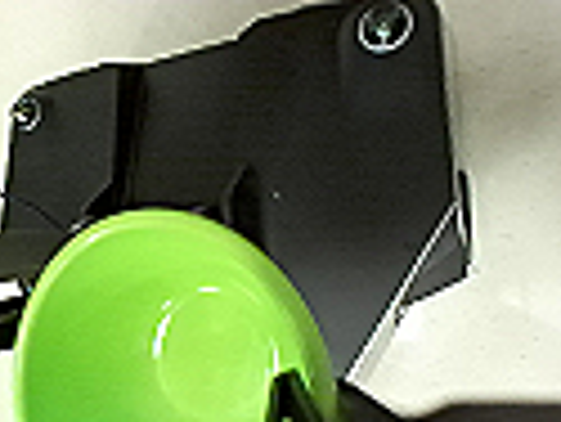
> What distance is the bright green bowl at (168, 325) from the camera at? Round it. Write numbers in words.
seventeen centimetres
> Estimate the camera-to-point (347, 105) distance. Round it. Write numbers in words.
forty-four centimetres
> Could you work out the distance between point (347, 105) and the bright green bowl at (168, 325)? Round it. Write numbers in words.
thirty-four centimetres
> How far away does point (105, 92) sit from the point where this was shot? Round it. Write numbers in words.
fifty-seven centimetres
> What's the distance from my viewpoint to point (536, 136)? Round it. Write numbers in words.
sixty-four centimetres
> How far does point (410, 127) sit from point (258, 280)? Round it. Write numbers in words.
thirty-two centimetres
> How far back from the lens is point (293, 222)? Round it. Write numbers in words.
forty-four centimetres
